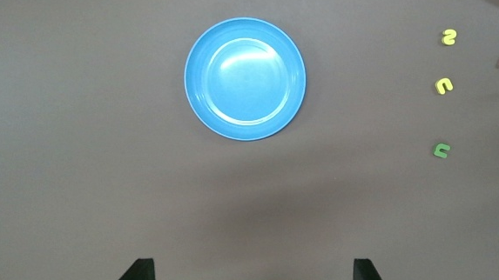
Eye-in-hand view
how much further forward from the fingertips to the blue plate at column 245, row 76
Around 16.2 in to go.
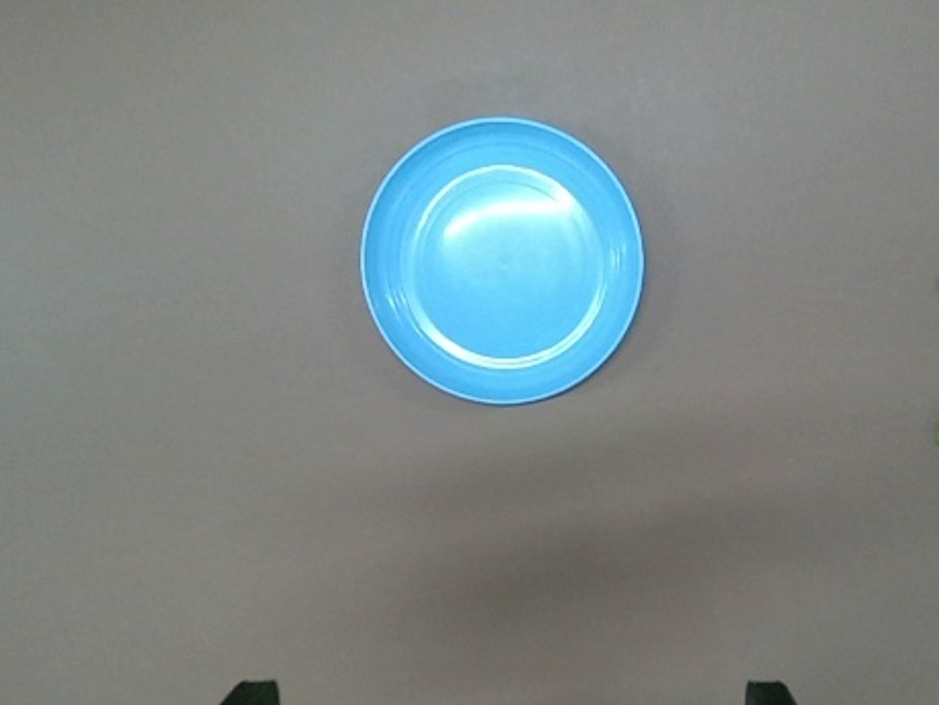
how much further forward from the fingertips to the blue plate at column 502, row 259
Around 16.3 in to go.
